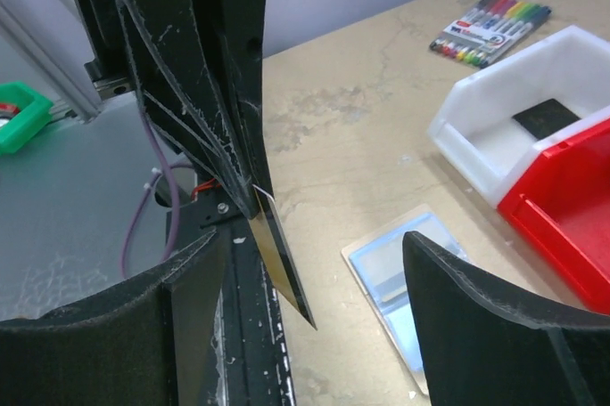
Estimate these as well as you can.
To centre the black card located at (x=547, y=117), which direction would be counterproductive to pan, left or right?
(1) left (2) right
(1)
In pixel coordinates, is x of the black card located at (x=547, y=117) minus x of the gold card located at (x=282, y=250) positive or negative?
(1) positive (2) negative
(1)
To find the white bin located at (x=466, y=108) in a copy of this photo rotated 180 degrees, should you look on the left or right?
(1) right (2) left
(2)
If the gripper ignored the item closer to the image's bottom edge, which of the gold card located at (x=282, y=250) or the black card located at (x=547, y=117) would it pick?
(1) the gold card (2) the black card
(2)
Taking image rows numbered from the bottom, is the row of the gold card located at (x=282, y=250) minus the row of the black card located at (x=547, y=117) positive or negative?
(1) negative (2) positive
(1)
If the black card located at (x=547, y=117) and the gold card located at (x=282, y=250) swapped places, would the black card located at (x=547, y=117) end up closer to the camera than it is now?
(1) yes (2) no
(1)
